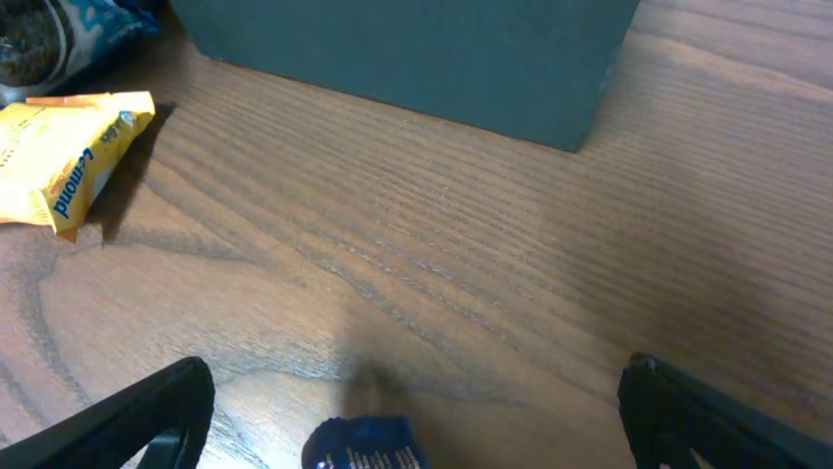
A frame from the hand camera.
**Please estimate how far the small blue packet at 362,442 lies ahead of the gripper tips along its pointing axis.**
Around 0.011 meters forward.

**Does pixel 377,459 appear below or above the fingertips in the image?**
Pixel 377,459 appears below the fingertips in the image.

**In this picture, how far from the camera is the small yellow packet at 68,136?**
I'd say 0.175 meters.

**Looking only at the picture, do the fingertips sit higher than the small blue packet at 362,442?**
Yes.

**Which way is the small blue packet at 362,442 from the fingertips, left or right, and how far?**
Looks like 0.014 meters left.

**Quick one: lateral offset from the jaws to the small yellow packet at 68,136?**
0.145 meters left to line up with the small yellow packet at 68,136.

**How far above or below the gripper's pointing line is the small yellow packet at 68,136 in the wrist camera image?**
0.035 meters up relative to the gripper axis.

